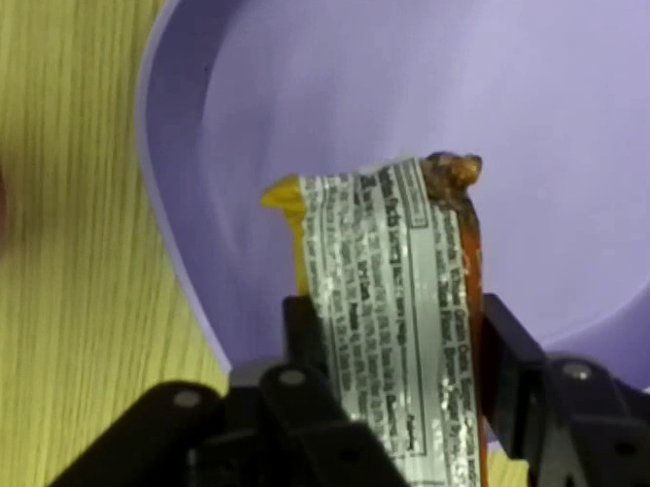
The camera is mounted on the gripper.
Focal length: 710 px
Query: How far is the wrapped snack bar at pixel (389, 243) away from the purple plate at pixel (461, 50)? A rough figure will do.
Result: Around 4 inches.
Query: How far is the surface at (380, 375) away from the surface at (68, 181)? A rough figure will do.
Result: Around 5 inches.
Query: How far is the surface at (62, 485) away from the surface at (56, 337)? A rough figure will do.
Result: Around 7 inches.
Query: How far is the surface at (362, 477) away from the surface at (599, 72)? A rough figure will do.
Result: Around 8 inches.
Query: Let me know whether the surface at (68, 181) is farther from the camera than 20 inches.
Result: No.
Query: Determine whether the purple plate at pixel (461, 50) is positioned farther from the camera than the wrapped snack bar at pixel (389, 243).
Result: Yes.
